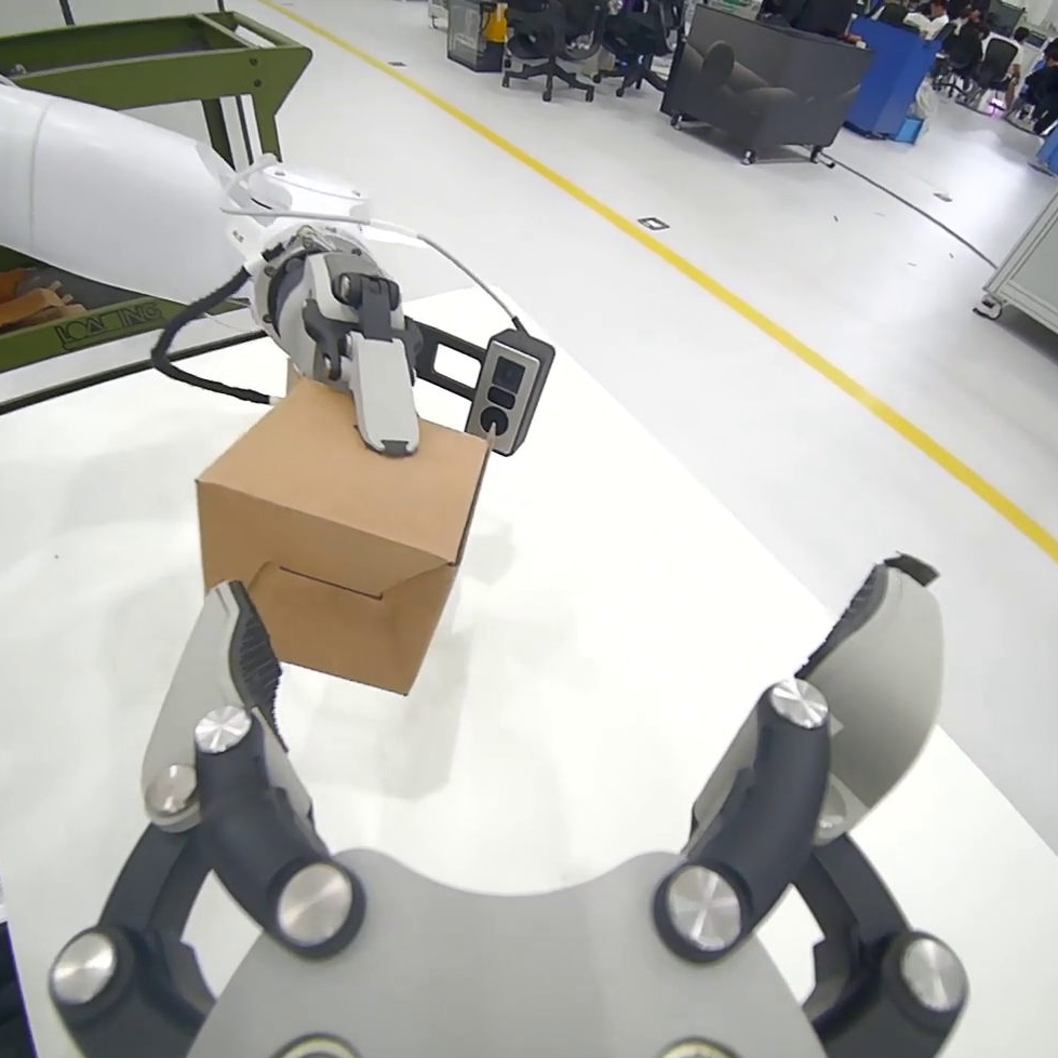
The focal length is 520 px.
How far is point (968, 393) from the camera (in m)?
1.779
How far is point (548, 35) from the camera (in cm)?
248.7
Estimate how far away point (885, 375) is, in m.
1.752
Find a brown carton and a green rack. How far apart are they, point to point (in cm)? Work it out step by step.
Brown carton: pixel (346, 540), depth: about 16.8 cm
Green rack: pixel (211, 57), depth: about 61.0 cm
Difference across the image: about 71.1 cm
Depth difference = 61.0 - 16.8 = 44.2 cm
Straight-line distance = sqrt(difference across the image^2 + depth difference^2) = sqrt(71.1^2 + 44.2^2) = 83.7 cm
